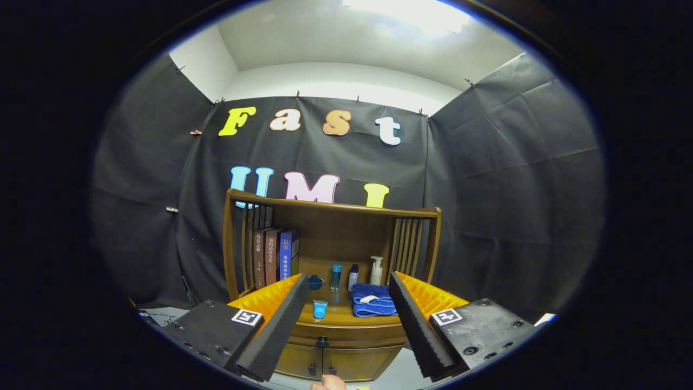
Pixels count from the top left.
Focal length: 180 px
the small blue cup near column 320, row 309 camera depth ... 44.2 centimetres
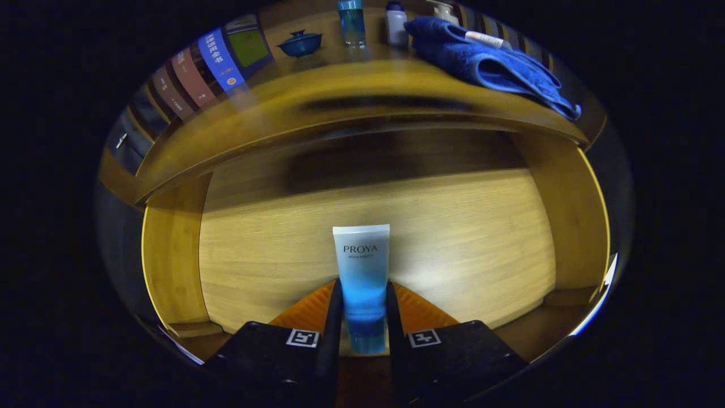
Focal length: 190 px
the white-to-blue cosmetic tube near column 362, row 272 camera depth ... 12.3 centimetres
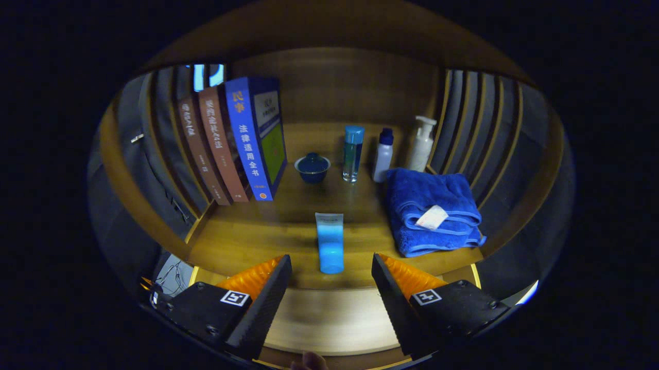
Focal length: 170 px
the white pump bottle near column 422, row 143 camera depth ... 31.2 centimetres
